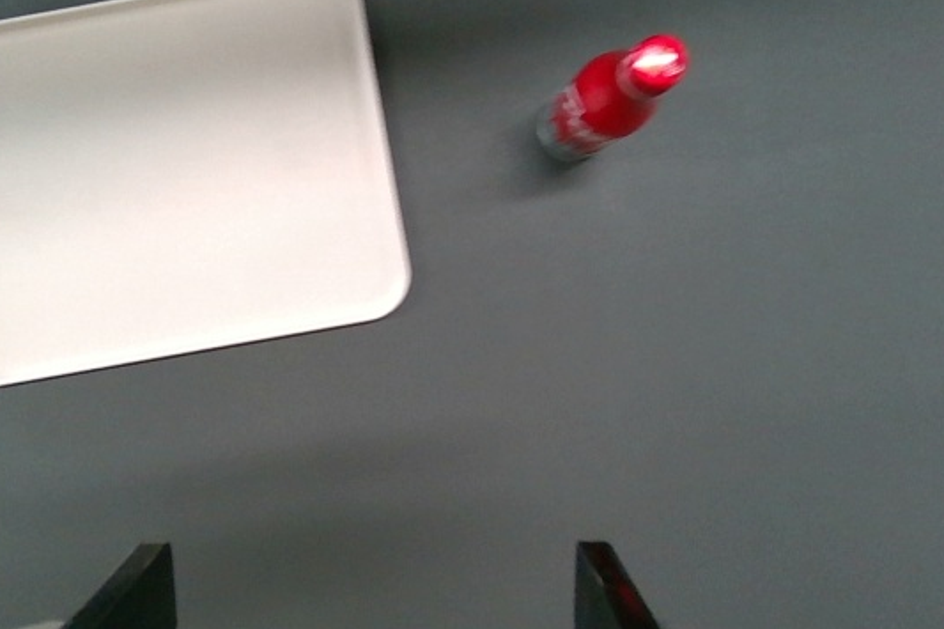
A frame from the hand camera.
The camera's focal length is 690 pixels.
- Cutting the print down the middle and keeping only the left piece, would you still have most of the tray at 137,169?
[A] yes
[B] no
- [A] yes
- During a right-to-left gripper sweep in the camera's view, is the bottle at 608,105 reached before or after the gripper's present spot?
[A] after
[B] before
- [B] before
